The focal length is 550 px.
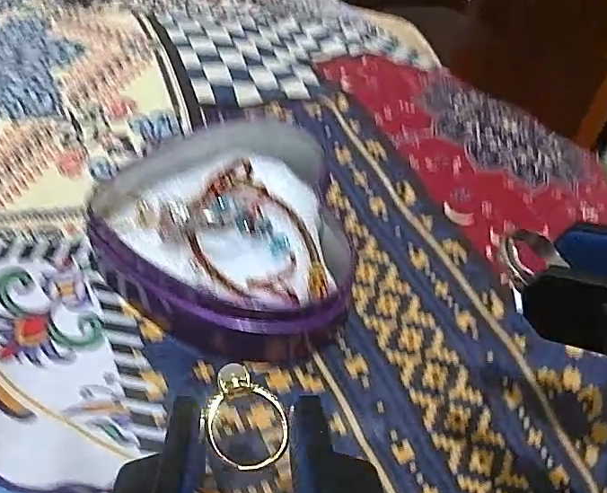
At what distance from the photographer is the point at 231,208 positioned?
0.699 ft

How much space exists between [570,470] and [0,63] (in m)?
0.328

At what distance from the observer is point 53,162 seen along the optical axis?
0.759 feet

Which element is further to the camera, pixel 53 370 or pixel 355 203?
pixel 355 203

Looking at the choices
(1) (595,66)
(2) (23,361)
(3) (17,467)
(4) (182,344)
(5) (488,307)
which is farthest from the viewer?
(1) (595,66)

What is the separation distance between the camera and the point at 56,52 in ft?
0.879

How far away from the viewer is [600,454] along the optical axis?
0.577ft

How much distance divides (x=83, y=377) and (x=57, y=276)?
4.8 cm

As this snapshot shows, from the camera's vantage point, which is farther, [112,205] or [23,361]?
[112,205]

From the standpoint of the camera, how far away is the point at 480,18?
196.4 cm

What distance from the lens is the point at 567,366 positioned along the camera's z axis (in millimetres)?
199

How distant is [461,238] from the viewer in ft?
0.793

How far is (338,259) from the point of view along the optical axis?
0.632 ft

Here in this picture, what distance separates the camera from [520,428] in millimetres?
182

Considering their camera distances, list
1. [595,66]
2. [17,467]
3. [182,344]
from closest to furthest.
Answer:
[17,467] → [182,344] → [595,66]

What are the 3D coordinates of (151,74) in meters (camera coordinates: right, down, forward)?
(-0.079, -0.093, 0.277)

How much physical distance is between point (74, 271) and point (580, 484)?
0.210 m

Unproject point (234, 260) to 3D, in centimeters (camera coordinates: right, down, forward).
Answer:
(-2.5, 0.5, 19.9)

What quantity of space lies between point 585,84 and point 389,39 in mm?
1494

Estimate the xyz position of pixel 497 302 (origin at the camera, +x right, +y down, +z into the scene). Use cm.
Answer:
(8.1, 2.2, 21.9)

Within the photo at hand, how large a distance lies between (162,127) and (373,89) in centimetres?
12.9

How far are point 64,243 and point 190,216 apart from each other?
5.6 centimetres

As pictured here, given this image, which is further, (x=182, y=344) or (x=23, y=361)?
(x=182, y=344)
